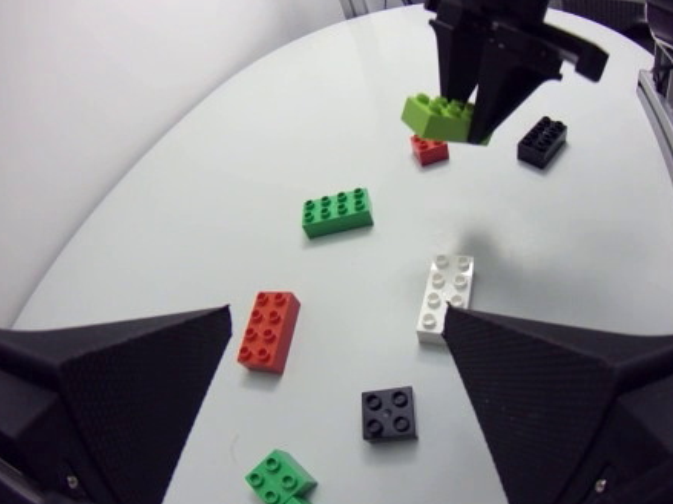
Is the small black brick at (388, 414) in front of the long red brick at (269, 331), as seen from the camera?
Yes

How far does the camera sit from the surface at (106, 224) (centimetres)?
50.5 cm

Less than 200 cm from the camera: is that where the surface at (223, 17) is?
Yes

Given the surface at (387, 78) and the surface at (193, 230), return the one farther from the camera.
The surface at (387, 78)

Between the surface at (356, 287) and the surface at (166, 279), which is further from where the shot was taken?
The surface at (166, 279)

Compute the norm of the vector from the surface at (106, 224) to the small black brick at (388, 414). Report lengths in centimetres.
54.8 cm

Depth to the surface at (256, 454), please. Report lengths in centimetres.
21.2 cm

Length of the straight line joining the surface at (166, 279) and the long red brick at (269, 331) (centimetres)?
18.0 cm

